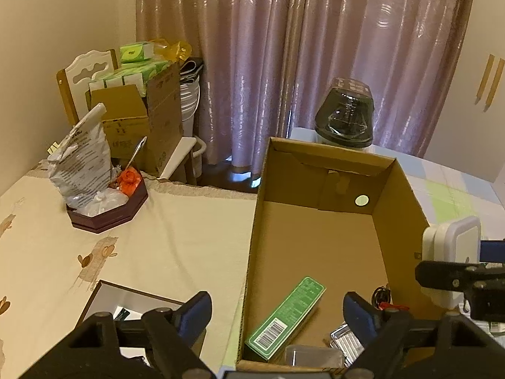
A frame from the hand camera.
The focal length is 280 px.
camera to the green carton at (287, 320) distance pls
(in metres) About 0.285 m
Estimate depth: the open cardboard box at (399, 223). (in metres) About 0.392 m
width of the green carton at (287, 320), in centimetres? About 3.1 cm
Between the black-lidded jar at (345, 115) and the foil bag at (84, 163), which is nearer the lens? The black-lidded jar
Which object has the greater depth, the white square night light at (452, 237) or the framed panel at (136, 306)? The framed panel
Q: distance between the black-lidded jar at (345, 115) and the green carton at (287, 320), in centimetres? About 40.5 cm
